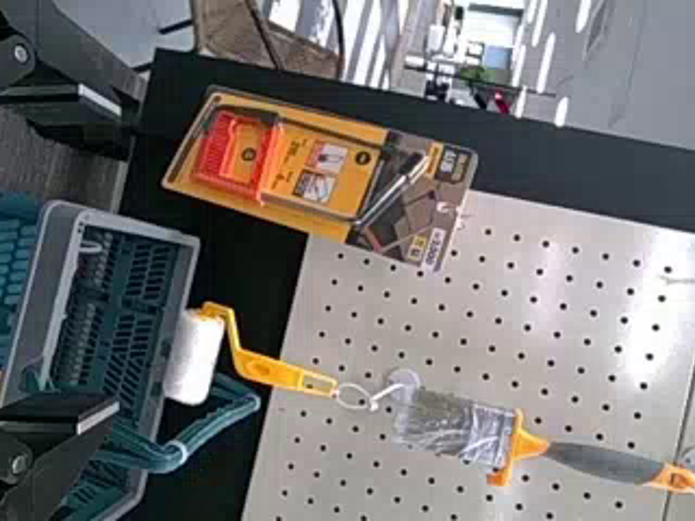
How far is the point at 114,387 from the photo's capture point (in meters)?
0.52

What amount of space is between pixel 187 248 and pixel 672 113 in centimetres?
389.8

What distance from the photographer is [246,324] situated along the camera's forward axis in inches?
21.24

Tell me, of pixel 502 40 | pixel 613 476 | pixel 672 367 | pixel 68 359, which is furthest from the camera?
pixel 502 40

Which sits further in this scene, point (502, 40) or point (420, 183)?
point (502, 40)

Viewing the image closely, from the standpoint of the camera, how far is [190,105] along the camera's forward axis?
0.57 metres

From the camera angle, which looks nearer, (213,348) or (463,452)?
(463,452)

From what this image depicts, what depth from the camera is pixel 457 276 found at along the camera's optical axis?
0.49 meters

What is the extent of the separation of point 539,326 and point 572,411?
0.286 ft

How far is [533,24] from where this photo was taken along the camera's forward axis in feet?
11.77

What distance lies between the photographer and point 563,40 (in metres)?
3.58

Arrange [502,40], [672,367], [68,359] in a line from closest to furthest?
[672,367] < [68,359] < [502,40]

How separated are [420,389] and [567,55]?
3.90 metres

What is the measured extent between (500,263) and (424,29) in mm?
4179

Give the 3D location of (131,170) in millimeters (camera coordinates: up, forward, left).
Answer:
(111, 568, 267)

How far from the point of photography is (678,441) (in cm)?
45.3

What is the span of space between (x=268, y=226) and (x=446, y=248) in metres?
0.23

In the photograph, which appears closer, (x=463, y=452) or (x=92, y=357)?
(x=463, y=452)

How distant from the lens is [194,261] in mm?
521

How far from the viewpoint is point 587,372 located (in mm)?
468

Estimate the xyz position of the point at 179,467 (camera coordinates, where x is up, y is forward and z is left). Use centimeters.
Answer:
(-24.2, 53.9, 19.6)

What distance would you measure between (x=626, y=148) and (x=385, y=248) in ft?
0.97

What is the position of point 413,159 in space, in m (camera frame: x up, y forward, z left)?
(0.091, 0.427, -0.059)
